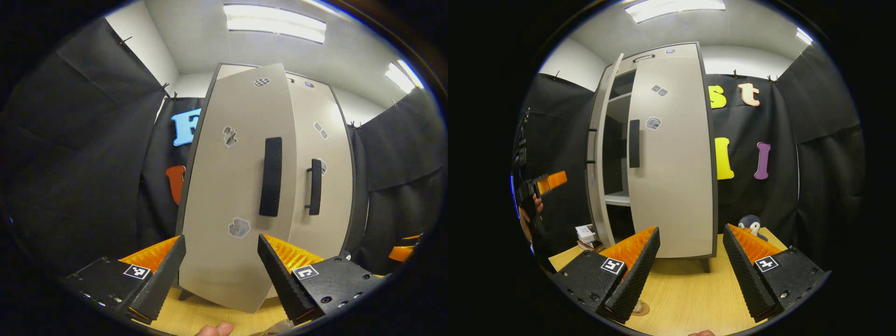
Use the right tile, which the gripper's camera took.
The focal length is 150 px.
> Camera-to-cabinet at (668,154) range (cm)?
about 41.8 centimetres
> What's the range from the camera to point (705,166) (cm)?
about 41.1 centimetres
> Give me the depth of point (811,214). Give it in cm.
about 73.6 centimetres
